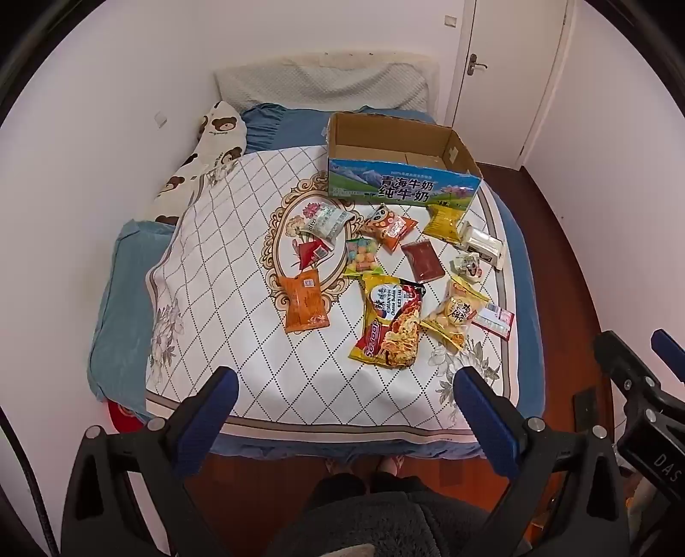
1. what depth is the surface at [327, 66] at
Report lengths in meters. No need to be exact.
About 1.21 m.
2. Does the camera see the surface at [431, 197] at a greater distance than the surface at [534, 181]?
Nope.
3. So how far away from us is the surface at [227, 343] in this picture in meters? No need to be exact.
About 0.41 m.
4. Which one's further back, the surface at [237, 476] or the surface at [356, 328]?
The surface at [237, 476].
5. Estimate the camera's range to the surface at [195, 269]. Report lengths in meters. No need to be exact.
About 0.47 m.
